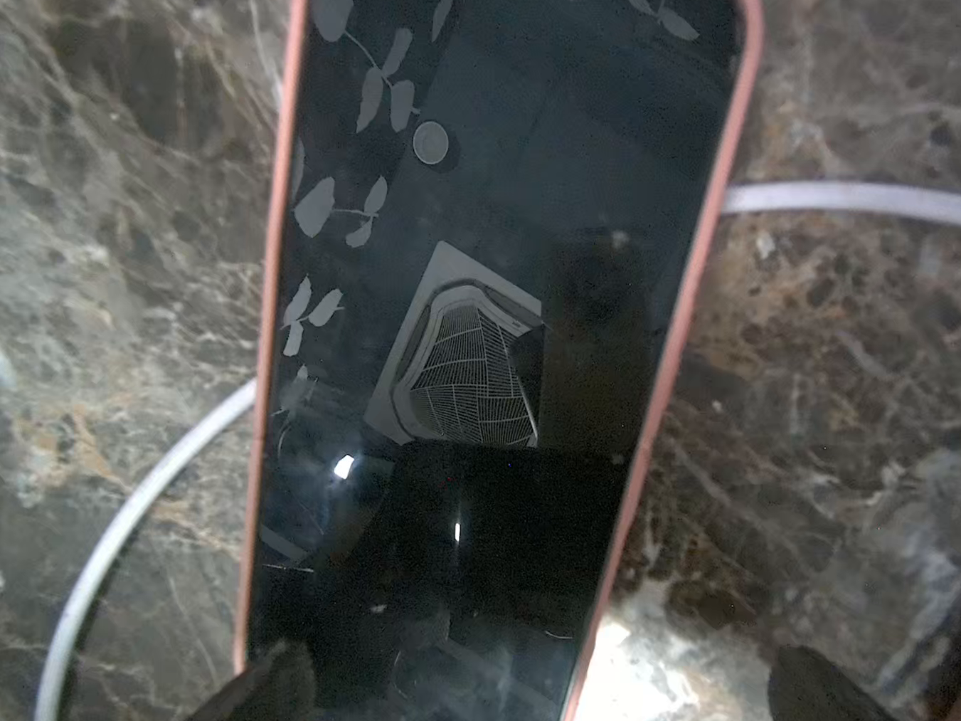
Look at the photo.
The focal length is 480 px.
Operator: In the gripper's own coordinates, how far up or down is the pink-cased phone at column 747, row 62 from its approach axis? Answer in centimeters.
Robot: 9.8 centimeters up.
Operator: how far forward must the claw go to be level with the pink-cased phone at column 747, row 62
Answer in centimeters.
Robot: 3.5 centimeters.
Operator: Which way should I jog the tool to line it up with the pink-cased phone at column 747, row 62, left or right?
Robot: Right.
